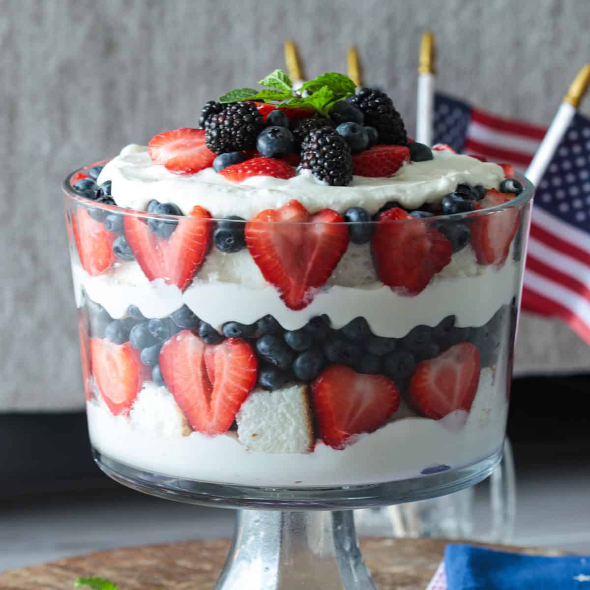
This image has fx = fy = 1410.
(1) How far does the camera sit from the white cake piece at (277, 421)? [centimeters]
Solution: 59.4 cm
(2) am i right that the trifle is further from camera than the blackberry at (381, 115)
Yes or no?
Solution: No
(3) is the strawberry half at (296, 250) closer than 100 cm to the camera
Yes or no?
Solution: Yes
